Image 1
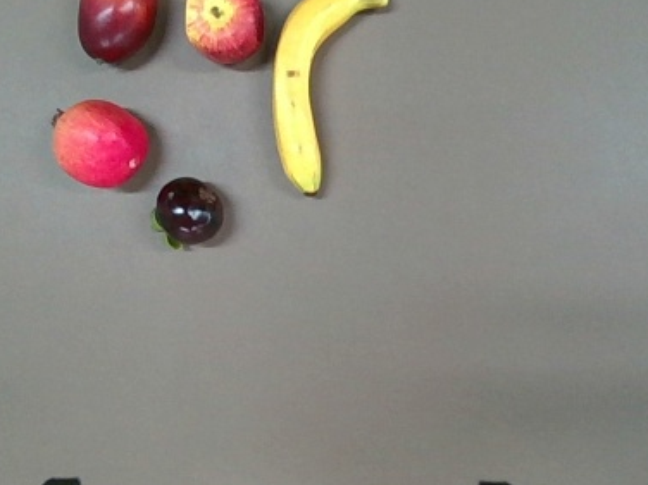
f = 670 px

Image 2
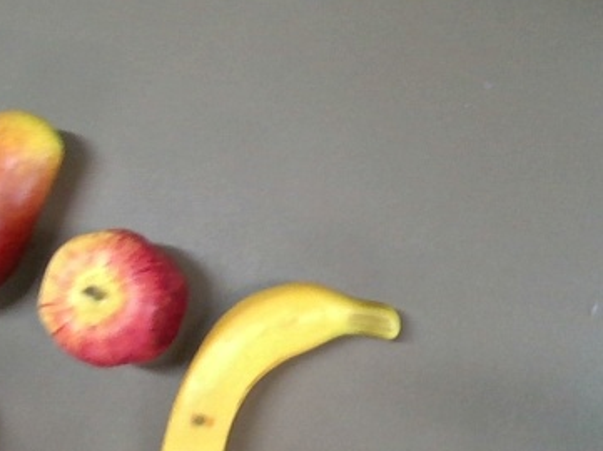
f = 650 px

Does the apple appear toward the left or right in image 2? Left
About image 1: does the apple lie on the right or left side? Left
